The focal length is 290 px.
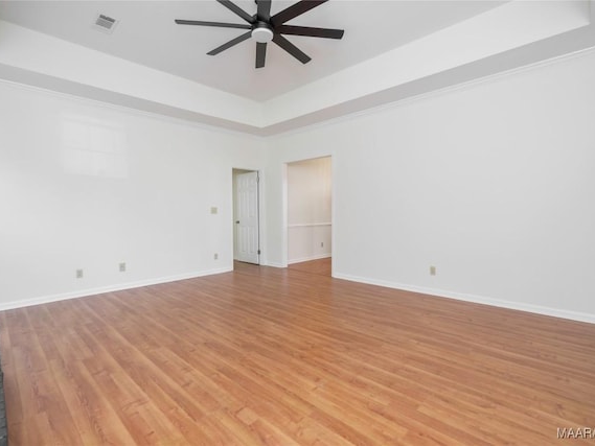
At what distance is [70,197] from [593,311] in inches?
260

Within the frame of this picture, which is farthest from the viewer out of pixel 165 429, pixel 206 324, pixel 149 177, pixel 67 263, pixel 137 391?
pixel 149 177

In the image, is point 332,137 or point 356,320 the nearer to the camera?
point 356,320

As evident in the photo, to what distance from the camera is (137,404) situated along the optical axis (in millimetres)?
1791

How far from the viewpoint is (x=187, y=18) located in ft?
10.5

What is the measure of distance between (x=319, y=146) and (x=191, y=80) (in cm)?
248

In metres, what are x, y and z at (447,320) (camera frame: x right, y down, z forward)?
(1.65, 1.08, 3.27)

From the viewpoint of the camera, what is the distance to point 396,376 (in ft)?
7.01

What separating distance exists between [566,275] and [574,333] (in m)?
0.70

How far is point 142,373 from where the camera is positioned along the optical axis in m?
2.15

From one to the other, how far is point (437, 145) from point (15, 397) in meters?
5.03

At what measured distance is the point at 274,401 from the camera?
1.84 meters

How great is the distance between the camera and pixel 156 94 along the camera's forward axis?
4353 mm

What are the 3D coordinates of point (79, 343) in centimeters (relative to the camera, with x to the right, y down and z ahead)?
(-203, 112, 265)

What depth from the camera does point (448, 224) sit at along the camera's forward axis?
4.13 meters

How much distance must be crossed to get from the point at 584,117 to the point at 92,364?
5303mm

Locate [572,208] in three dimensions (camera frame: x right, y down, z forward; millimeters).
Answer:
(3015, -162, 3278)

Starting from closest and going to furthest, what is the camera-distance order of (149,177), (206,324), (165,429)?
(165,429), (206,324), (149,177)

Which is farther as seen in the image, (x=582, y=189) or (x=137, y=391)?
(x=582, y=189)

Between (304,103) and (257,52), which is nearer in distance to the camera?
(257,52)

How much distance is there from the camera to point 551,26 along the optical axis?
2898 millimetres

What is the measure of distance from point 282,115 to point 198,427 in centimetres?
490

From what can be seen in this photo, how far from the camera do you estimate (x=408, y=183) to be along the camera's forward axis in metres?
4.49
